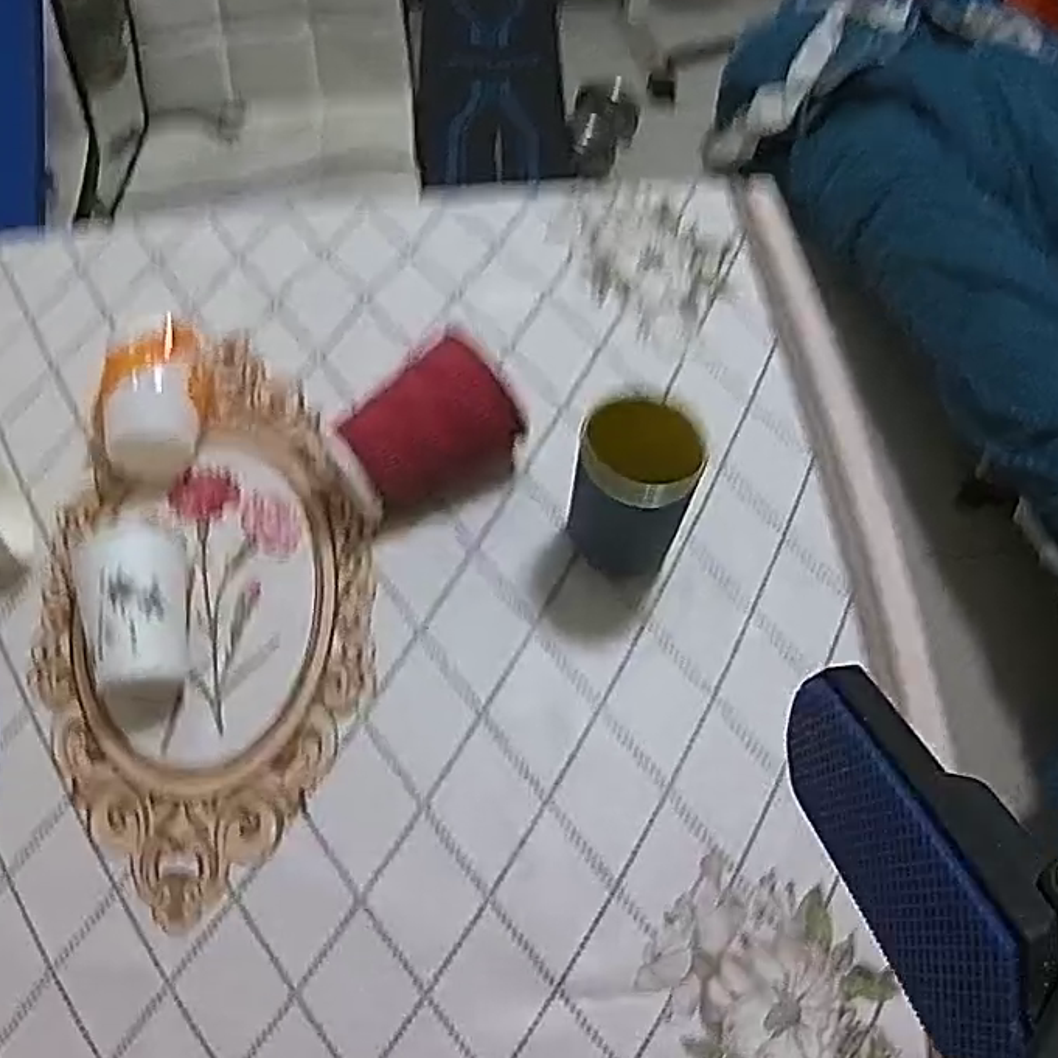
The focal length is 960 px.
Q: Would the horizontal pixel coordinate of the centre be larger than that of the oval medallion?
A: yes
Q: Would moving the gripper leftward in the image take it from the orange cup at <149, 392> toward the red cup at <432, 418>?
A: no
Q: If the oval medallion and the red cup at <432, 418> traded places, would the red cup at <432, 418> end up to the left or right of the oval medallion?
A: left
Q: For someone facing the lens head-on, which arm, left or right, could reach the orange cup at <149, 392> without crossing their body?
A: right
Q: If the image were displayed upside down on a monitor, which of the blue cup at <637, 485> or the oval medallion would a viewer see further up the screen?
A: the oval medallion
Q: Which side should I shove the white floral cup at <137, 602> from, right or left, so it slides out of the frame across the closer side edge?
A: right
